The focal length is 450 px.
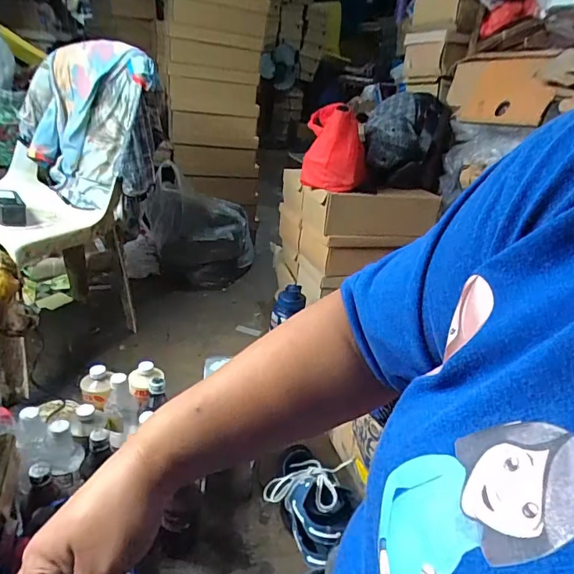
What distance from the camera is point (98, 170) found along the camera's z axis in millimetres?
1150

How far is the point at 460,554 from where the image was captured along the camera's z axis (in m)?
0.149

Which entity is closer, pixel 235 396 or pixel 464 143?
pixel 235 396

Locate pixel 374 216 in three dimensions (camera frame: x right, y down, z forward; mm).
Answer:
(211, -171, 1098)

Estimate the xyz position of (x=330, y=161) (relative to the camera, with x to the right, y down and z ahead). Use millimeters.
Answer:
(98, -285, 1031)

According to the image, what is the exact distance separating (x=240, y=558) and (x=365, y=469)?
0.279m

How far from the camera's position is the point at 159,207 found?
5.157ft

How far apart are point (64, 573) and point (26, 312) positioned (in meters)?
0.352

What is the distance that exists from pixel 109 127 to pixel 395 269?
104.2 cm

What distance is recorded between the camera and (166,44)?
200.4cm

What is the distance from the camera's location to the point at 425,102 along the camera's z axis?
3.757 ft

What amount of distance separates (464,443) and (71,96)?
1.338 metres

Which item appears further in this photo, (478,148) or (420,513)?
(478,148)

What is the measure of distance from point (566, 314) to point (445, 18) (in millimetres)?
1265

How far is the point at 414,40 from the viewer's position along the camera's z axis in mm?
1168

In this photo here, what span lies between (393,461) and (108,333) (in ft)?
4.120

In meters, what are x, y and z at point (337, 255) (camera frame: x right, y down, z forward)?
(0.123, -0.077, 1.112)

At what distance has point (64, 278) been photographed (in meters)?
1.520

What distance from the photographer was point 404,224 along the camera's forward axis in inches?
44.91

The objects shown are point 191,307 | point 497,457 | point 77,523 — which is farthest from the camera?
point 191,307

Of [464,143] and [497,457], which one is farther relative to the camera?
[464,143]

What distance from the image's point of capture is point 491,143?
3.162 ft

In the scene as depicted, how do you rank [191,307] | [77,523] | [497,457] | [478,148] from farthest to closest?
[191,307] > [478,148] > [77,523] > [497,457]
